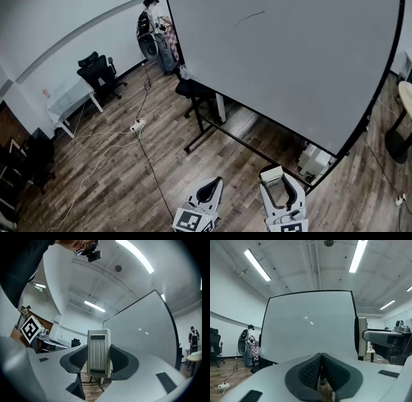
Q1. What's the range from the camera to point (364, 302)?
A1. Roughly 3.64 metres.

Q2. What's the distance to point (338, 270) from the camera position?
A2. Roughly 2.14 metres.

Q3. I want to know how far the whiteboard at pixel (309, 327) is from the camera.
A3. Roughly 0.69 metres.

